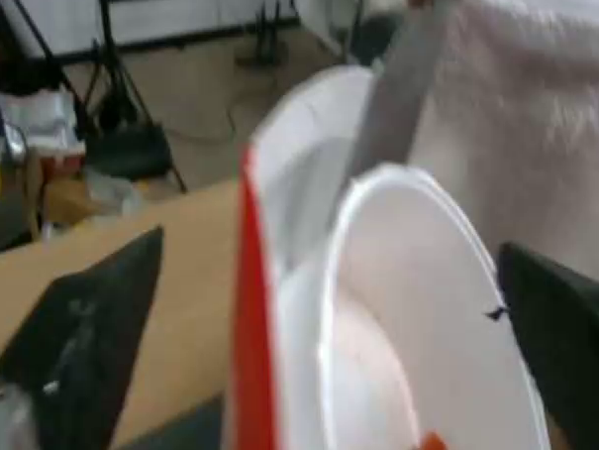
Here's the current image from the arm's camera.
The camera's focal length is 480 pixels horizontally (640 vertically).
Which has the lower depth value, the spot at <117, 84> or the spot at <169, 398>?
The spot at <169, 398>.
How far off is the spot at <49, 38> from whoever took this picture?
2.55 meters.
Is the spot at <96, 205> set back farther from the camera than the spot at <222, 360>?
Yes.
